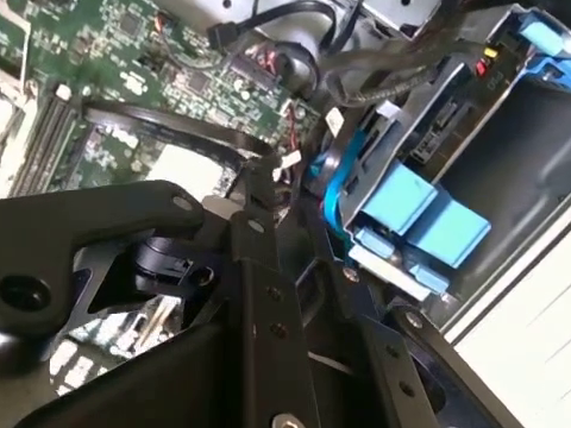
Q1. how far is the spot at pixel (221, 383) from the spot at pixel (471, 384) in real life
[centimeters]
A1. 5.6 cm.

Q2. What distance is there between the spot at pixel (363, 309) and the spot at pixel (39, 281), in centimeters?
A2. 6.9 cm.

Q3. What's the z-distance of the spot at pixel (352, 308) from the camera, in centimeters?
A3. 10.7 cm.

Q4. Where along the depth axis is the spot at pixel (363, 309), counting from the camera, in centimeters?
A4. 10.9 cm.

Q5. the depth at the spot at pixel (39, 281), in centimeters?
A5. 6.8 cm.

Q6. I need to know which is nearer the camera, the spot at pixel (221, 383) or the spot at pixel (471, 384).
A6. The spot at pixel (221, 383).

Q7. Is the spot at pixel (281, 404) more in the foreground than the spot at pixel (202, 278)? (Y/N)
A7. Y.

